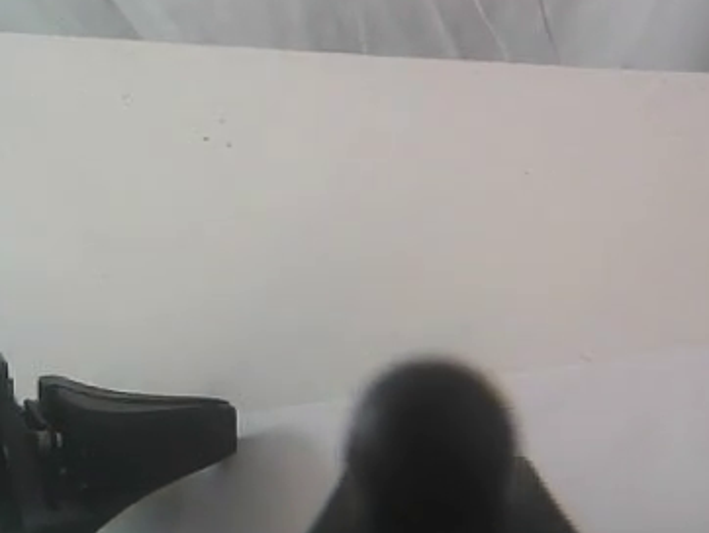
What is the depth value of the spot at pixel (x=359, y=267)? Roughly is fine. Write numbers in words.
forty-six centimetres
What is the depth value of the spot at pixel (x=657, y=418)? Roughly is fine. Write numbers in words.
thirty-four centimetres
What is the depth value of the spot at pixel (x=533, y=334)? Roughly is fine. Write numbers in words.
thirty-nine centimetres
